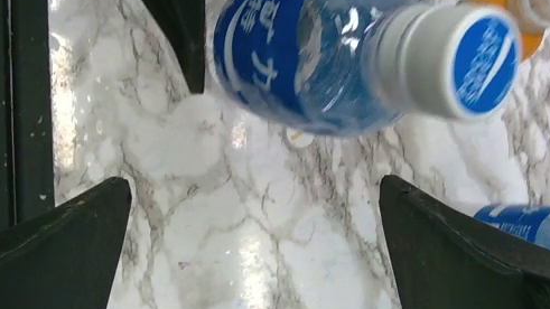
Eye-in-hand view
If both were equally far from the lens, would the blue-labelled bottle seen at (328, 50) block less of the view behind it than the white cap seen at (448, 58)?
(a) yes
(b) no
(b)

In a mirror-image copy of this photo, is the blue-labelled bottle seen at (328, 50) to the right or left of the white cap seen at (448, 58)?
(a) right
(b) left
(a)

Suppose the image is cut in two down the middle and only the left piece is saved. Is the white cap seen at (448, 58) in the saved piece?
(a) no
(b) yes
(a)

